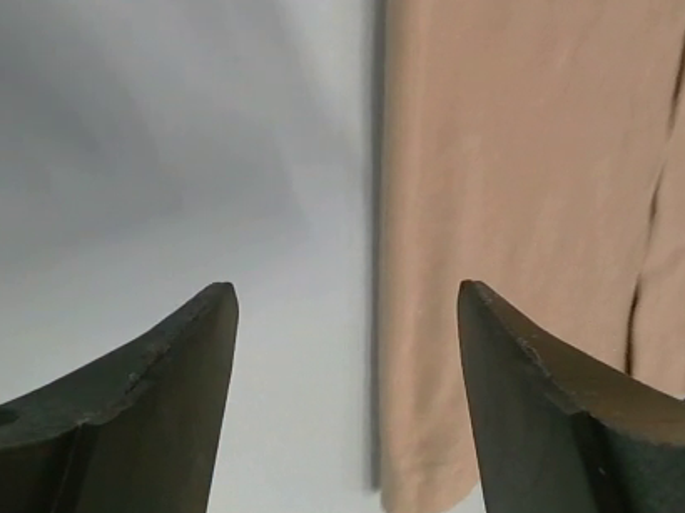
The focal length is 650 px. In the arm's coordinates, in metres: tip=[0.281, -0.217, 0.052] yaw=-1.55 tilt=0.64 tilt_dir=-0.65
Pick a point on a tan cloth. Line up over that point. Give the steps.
Tan cloth: pixel (634, 17)
Going straight down, the gripper lands at: (283, 233)
Offset right in the picture ≈ 0.120 m
Offset up in the picture ≈ 0.054 m
Picture right, in the arm's axes = (cos(yaw), sin(yaw)) = (cos(-1.55), sin(-1.55)) = (0.021, -1.000)
Picture up, in the arm's axes = (-sin(yaw), cos(yaw)) = (1.000, 0.021)
Move = offset right * picture right + offset up * picture up = 0.120 * (0.021, -1.000) + 0.054 * (1.000, 0.021) = (0.057, -0.119) m
Goal = tip + move = (0.281, -0.217) + (0.057, -0.119) = (0.338, -0.336) m
Distance to move = sqrt(0.057^2 + (-0.119)^2) = 0.132 m
Lined up before the move (within 0.02 m)? 0.132 >= 0.02, so no
